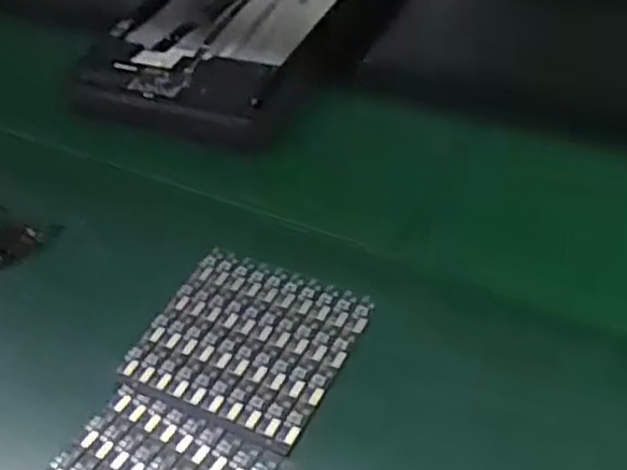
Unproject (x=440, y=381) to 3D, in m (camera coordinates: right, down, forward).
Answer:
(0.054, 0.062, 0.330)

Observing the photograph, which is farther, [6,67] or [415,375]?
[6,67]

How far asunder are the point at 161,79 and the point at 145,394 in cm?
22.1

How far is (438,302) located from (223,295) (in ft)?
0.361

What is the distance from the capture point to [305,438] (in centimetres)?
33.7

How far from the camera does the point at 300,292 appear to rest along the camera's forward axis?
390mm

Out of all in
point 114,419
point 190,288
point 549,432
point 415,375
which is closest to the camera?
point 549,432

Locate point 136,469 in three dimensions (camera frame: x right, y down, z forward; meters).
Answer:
(-0.074, 0.100, 0.348)

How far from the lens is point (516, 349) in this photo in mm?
335

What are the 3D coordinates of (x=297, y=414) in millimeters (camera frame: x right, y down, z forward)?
(-6, 78, 345)

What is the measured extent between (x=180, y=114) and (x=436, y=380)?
247mm

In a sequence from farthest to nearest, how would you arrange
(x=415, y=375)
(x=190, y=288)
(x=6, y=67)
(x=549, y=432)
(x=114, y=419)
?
1. (x=6, y=67)
2. (x=190, y=288)
3. (x=114, y=419)
4. (x=415, y=375)
5. (x=549, y=432)

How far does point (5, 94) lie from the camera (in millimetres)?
589

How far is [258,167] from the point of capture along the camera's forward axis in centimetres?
46.9

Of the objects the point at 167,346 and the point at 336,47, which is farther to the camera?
the point at 336,47

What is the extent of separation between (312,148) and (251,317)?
132mm

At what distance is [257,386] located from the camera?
36.0cm

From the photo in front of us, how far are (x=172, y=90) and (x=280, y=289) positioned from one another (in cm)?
17.4

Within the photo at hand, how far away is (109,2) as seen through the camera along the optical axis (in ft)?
2.279

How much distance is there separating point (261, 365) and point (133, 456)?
0.066 metres

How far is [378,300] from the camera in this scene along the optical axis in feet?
1.234

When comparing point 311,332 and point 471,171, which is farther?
point 471,171

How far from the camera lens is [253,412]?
350 mm
